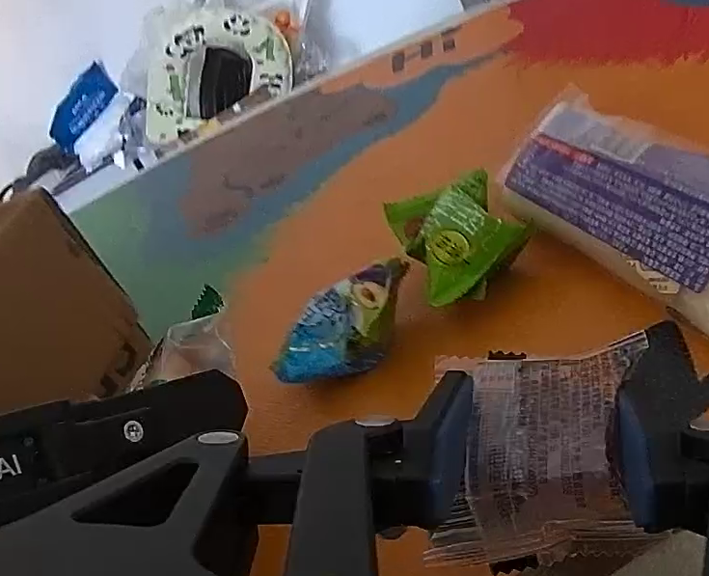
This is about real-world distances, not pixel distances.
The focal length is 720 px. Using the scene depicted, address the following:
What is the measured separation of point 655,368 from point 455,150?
185 mm

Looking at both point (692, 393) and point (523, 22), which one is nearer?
point (692, 393)

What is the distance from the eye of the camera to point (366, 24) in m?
1.847

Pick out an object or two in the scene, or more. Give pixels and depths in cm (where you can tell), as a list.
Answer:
- green foil pouch (458, 237): 23.9 cm
- long purple-labelled bread pack (656, 219): 18.7 cm
- blue-and-green twisted candy (342, 331): 24.2 cm
- small clear-wrapped dark snack (541, 452)

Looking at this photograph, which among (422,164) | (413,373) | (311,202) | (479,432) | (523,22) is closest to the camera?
(479,432)

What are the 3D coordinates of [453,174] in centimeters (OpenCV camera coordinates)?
(4.5, -5.2, 32.4)

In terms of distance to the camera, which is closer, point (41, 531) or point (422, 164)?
point (41, 531)

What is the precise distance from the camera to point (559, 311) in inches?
8.77

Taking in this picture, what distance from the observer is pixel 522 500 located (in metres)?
0.125

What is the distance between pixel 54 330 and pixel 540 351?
190mm

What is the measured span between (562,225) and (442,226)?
0.140 ft

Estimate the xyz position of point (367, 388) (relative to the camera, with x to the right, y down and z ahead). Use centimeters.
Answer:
(0.4, 3.4, 24.4)

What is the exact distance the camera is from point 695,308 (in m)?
0.171

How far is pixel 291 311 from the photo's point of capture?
1.009 feet

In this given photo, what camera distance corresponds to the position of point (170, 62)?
1.604 metres

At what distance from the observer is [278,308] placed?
315 millimetres

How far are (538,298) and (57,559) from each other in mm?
191

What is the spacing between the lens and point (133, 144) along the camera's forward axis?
1791 mm
